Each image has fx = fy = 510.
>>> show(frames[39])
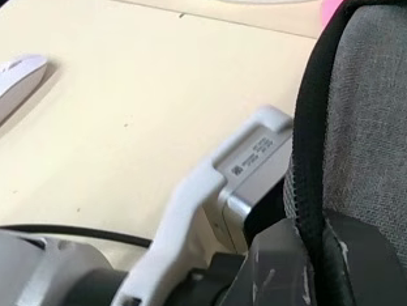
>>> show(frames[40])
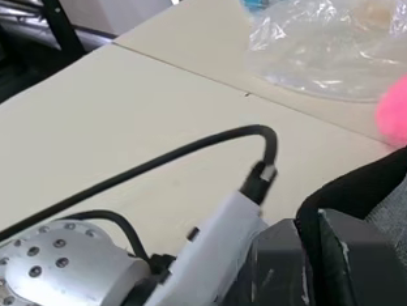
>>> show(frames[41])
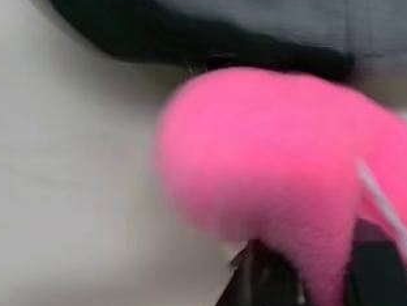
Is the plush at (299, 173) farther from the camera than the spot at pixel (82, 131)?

No.

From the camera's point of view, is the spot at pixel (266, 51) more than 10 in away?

No.

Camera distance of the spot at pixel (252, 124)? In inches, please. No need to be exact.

3 in.

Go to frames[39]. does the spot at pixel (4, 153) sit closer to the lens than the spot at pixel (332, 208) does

No.

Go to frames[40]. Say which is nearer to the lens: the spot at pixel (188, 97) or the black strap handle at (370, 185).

The black strap handle at (370, 185).

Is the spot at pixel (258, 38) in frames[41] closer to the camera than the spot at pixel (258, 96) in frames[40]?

Yes.

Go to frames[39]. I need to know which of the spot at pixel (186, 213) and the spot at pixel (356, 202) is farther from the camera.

The spot at pixel (186, 213).

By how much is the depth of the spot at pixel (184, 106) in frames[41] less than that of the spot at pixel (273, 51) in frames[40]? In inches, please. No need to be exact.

17 in.

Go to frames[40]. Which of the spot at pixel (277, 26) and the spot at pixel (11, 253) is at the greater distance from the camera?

The spot at pixel (277, 26).

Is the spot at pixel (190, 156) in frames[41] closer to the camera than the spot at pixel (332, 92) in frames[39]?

Yes.

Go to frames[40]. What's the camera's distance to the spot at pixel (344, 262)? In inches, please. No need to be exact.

3 in.

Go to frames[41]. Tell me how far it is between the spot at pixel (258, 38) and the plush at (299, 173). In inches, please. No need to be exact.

2 in.

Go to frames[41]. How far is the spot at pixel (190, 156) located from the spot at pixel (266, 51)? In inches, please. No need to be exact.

2 in.

